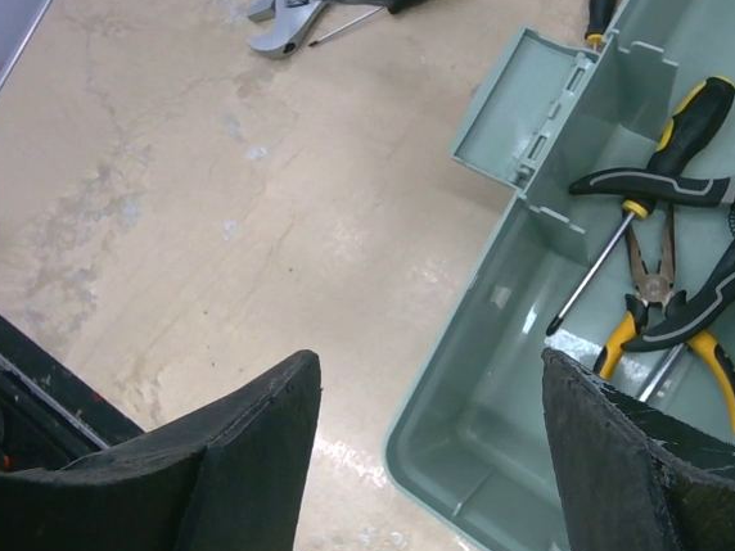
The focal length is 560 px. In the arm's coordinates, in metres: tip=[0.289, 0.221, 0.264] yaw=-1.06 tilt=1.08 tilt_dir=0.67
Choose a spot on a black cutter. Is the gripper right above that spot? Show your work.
Black cutter: at (729, 274)
Where the gripper would land: (534, 390)
Error right in the image ≈ 0.122 m
Error up in the image ≈ 0.066 m
Image right, in the arm's axes = (cos(yaw), sin(yaw)) = (cos(-1.06), sin(-1.06)) = (0.489, -0.872)
Image up, in the arm's axes = (-sin(yaw), cos(yaw)) = (0.872, 0.489)
Move = error right × image right + error up × image up = 0.122 × (0.489, -0.872) + 0.066 × (0.872, 0.489) = (0.117, -0.074) m
New position = tip + move = (0.289, 0.221) + (0.117, -0.074) = (0.406, 0.147) m
Distance to move = √(0.117² + (-0.074)²) = 0.138 m
Lined up (within 0.02 m)? 0.138 ≥ 0.02, so no
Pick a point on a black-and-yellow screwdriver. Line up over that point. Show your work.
Black-and-yellow screwdriver: at (684, 132)
Where the gripper would land: (534, 390)
Error right in the image ≈ 0.105 m
Error up in the image ≈ 0.158 m
Image right, in the arm's axes = (cos(yaw), sin(yaw)) = (cos(-1.06), sin(-1.06)) = (0.489, -0.872)
Image up, in the arm's axes = (-sin(yaw), cos(yaw)) = (0.872, 0.489)
Move = error right × image right + error up × image up = 0.105 × (0.489, -0.872) + 0.158 × (0.872, 0.489) = (0.189, -0.014) m
New position = tip + move = (0.289, 0.221) + (0.189, -0.014) = (0.478, 0.207) m
Distance to move = √(0.189² + (-0.014)²) = 0.190 m
Lined up before moving (within 0.02 m)? 0.190 ≥ 0.02, so no
